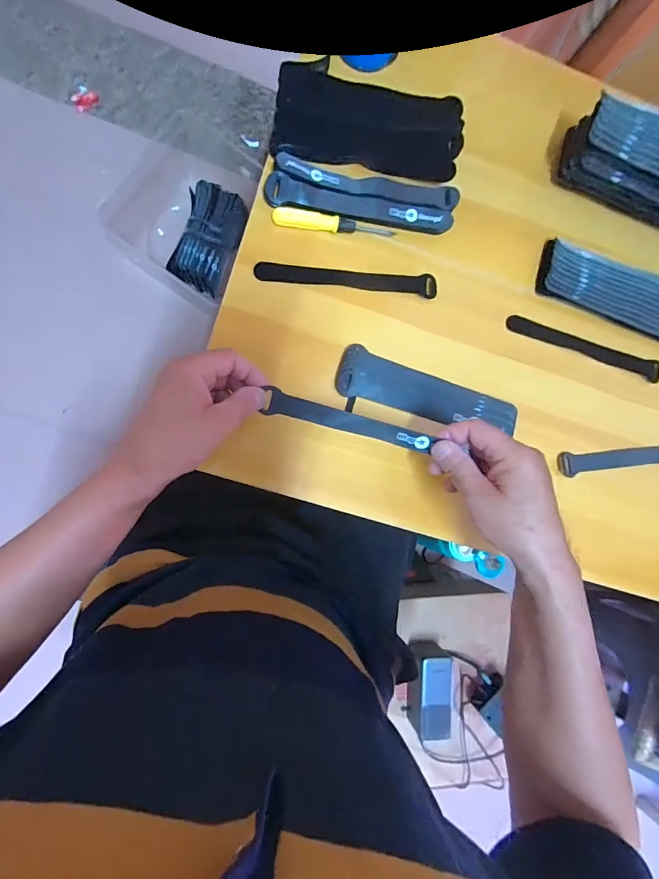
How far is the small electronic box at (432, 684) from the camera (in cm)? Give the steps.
Opposite edges: (432, 640), (428, 741)
Real span ≈ 16.4 cm
Apparent span = √((432 − 428)² + (741 − 640)²) = 101 px
Focal length ≈ 390 px
Depth = focal length × real span ÷ apparent span = 390 × 16.4 ÷ 101 = 63.3 cm
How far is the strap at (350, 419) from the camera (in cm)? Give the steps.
Opposite edges: (267, 400), (430, 451)
Real span ≈ 15.7 cm
Apparent span = √((430 − 267)² + (451 − 400)²) = 171 px
Depth = focal length × real span ÷ apparent span = 390 × 15.7 ÷ 171 = 35.8 cm
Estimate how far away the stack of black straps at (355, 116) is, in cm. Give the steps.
Opposite edges: (276, 105), (463, 139)
Real span ≈ 20.2 cm
Apparent span = √((463 − 276)² + (139 − 105)²) = 190 px
Depth = focal length × real span ÷ apparent span = 390 × 20.2 ÷ 190 = 41.5 cm
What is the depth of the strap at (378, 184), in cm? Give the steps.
Opposite edges: (274, 164), (458, 202)
Real span ≈ 19.6 cm
Apparent span = √((458 − 274)² + (202 − 164)²) = 188 px
Depth = focal length × real span ÷ apparent span = 390 × 19.6 ÷ 188 = 40.7 cm
